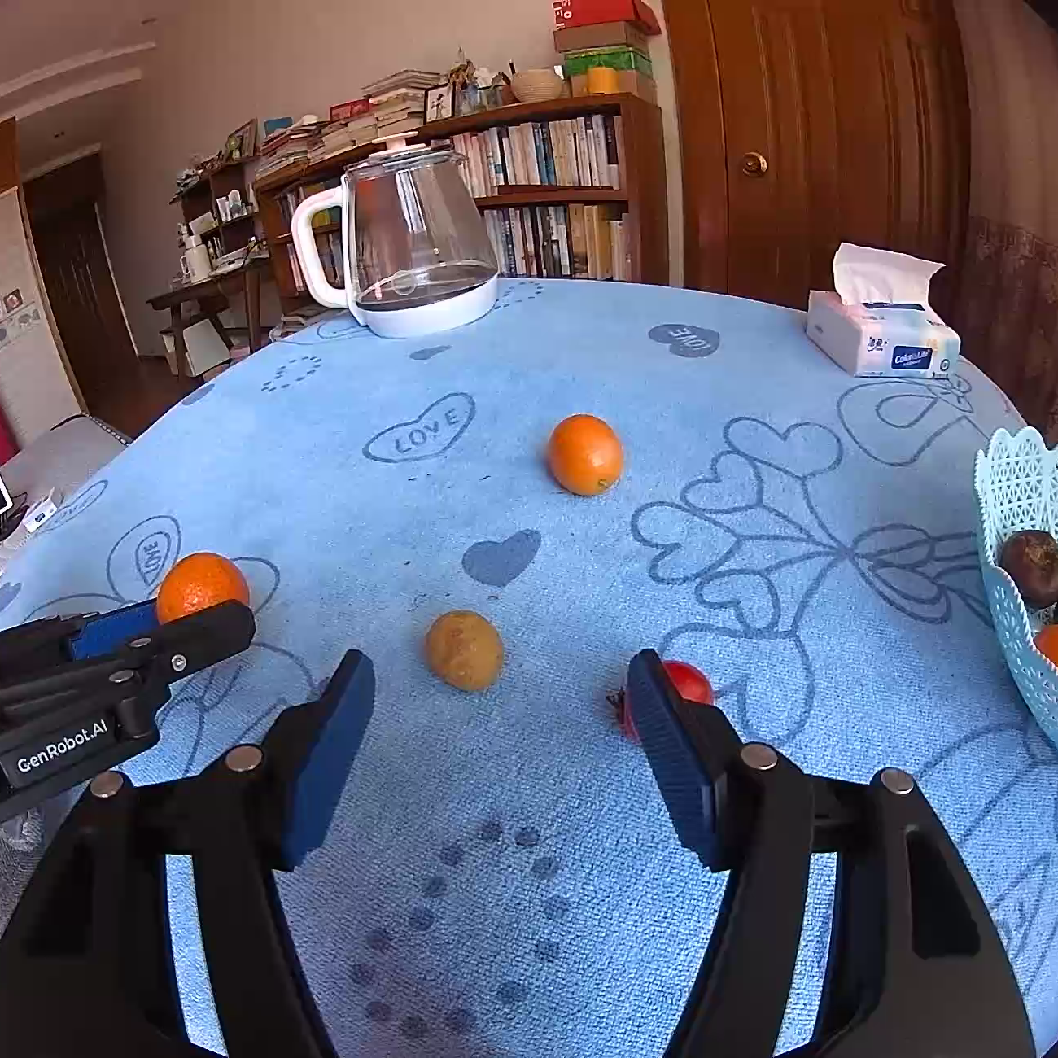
**In a mirrored copy of this image, which would be further left, the brown fruit near [465, 650] or the tissue pack?**
the tissue pack

**If a torch held at the camera lights two identical objects, which ends up lit more weakly, the brown fruit near [465, 650] or the tissue pack?**
the tissue pack

**If this photo were rotated 180 degrees, would the brown fruit near [465, 650] end up to the left or right of the tissue pack?**
right

**Measuring distance in pixels from the image's bottom edge, which of the brown fruit near [465, 650] or the tissue pack is farther?**
the tissue pack

**Moving straight at a fixed speed, which of the tissue pack or the brown fruit near [465, 650] would take the camera fewer seconds to touch?**
the brown fruit

